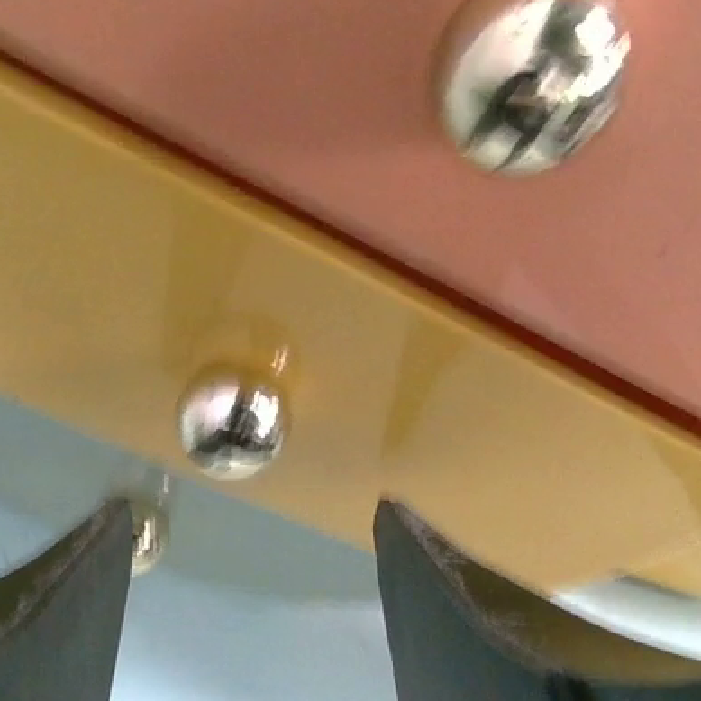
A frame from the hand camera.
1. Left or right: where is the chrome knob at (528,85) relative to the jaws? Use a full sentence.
Compared with the jaws, the chrome knob at (528,85) is off to the right.
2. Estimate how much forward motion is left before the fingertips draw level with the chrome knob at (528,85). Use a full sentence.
For the fingertips to be even with the chrome knob at (528,85), the arm must advance 0.007 m.
